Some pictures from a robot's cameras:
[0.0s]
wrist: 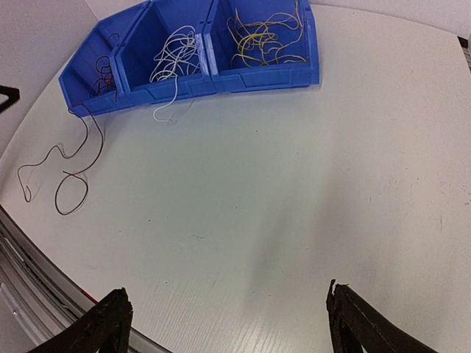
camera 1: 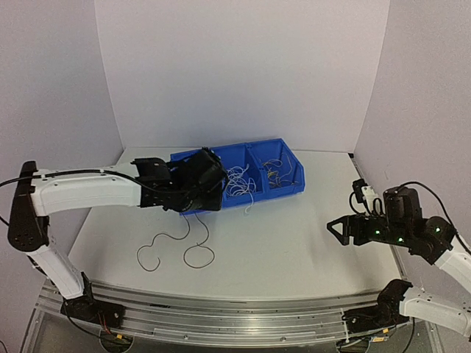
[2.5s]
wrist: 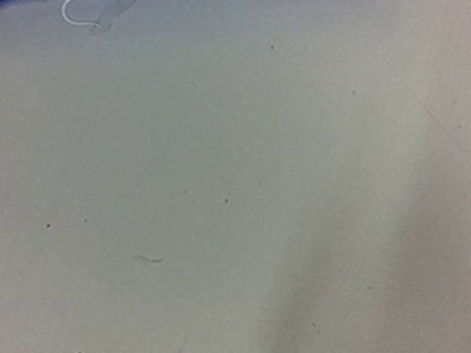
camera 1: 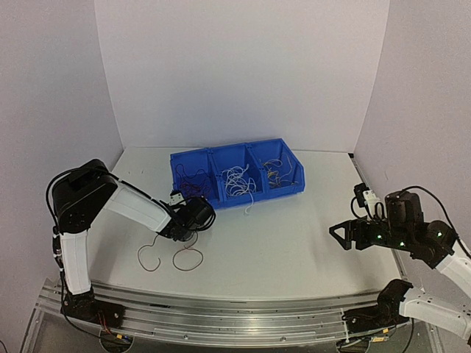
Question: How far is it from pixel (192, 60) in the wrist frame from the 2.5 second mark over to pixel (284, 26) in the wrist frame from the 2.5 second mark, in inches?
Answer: About 2.7 in

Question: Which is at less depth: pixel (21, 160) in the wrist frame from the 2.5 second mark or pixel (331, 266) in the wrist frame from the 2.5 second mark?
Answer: Pixel (331, 266) in the wrist frame from the 2.5 second mark

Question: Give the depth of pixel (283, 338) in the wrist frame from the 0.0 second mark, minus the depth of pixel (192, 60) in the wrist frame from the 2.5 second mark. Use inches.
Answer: -5.0 in

